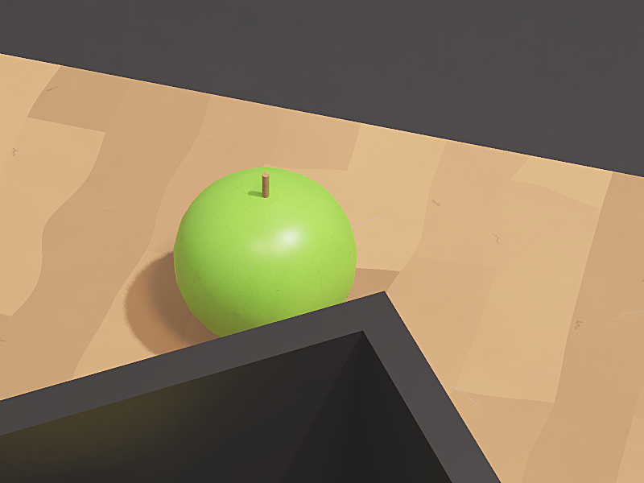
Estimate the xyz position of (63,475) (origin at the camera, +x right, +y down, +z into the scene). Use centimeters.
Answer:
(-7.4, 6.7, 58.8)

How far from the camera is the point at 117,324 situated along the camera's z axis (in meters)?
0.763

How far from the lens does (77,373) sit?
0.745 meters

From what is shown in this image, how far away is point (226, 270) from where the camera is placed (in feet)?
2.348

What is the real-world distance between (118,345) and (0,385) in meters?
0.046

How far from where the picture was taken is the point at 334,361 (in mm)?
602

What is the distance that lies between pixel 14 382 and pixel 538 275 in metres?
0.203

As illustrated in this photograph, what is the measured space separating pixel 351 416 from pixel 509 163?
23.5cm

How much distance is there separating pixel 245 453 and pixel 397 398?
0.057 meters

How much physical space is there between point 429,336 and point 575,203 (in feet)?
0.314

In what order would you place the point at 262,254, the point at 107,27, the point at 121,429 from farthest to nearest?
the point at 107,27
the point at 262,254
the point at 121,429

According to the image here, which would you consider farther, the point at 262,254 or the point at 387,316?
the point at 262,254

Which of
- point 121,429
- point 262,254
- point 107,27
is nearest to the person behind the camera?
point 121,429

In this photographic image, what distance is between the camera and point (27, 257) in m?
0.787

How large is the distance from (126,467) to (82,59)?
4.197ft

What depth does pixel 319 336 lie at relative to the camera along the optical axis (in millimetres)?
596

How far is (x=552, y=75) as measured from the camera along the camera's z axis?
72.65 inches

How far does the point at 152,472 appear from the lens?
603 mm

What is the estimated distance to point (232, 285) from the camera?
0.716 metres

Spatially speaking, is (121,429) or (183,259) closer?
(121,429)

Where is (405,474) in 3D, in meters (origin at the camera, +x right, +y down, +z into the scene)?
(0.024, 0.068, 0.595)

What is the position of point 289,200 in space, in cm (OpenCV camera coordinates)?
(-1.2, -1.5, 72.4)
